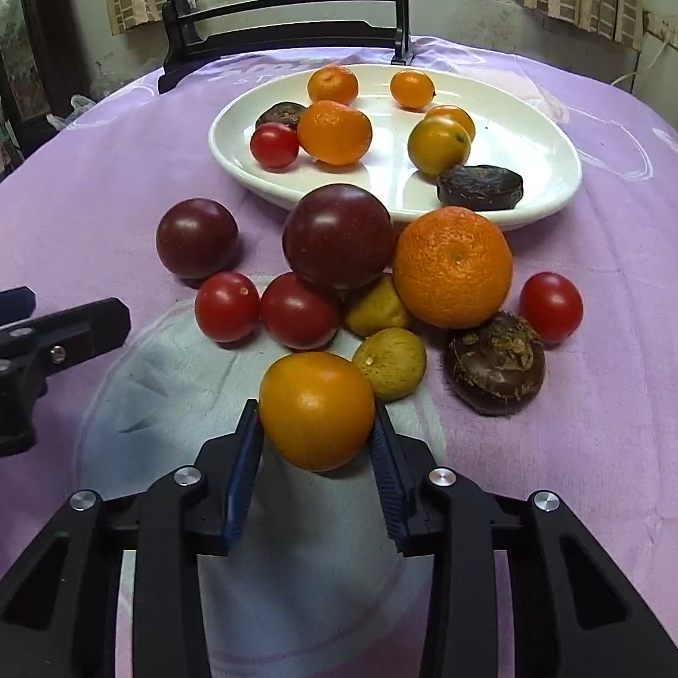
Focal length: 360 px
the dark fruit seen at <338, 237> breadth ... 37 mm
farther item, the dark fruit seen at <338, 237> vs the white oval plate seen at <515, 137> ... the white oval plate
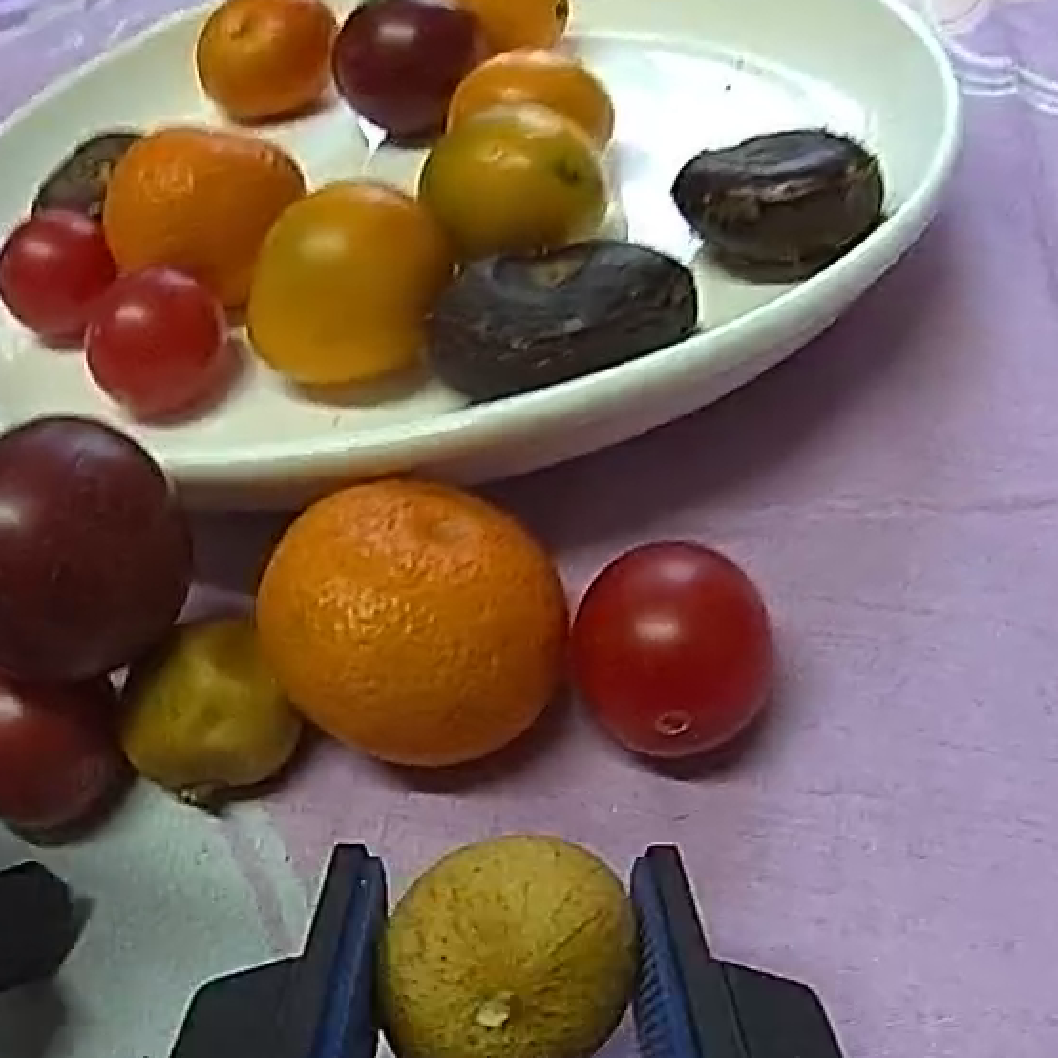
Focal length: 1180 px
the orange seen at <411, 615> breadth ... 44 mm
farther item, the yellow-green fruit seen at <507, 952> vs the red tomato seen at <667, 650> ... the red tomato
